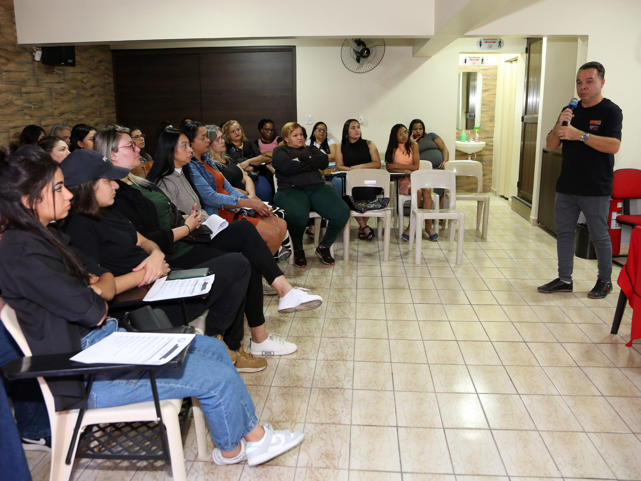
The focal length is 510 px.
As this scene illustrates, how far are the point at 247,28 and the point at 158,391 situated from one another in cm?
402

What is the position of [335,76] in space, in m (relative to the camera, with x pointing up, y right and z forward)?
(2.05, 0.19, 6.43)

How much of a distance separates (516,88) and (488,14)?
310 centimetres

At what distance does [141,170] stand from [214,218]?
139 centimetres

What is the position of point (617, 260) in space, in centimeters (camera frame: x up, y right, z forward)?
(-16, 245, 422)

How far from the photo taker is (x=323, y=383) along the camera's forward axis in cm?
241

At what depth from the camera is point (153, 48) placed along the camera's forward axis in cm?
674

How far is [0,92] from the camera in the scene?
188 inches

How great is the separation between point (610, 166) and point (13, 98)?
5.12 metres

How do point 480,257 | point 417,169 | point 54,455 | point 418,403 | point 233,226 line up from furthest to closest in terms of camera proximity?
point 417,169 > point 480,257 > point 233,226 > point 418,403 > point 54,455

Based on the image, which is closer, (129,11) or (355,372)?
(355,372)

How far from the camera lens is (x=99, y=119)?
6.53 m

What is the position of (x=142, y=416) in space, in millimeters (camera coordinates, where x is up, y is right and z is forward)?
(-524, -531, 1537)

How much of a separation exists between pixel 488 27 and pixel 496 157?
3.36 metres

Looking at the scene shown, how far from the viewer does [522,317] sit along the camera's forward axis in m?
3.14

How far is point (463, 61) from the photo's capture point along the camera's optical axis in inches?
291

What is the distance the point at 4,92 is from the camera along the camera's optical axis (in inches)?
189

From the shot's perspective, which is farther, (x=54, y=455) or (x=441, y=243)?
(x=441, y=243)

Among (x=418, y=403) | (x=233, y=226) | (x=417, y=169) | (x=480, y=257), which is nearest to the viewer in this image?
(x=418, y=403)

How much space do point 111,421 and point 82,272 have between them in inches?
17.9

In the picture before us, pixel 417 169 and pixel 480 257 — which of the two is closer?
pixel 480 257

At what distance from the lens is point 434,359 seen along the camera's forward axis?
2.63 meters

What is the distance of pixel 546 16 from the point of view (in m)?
4.53
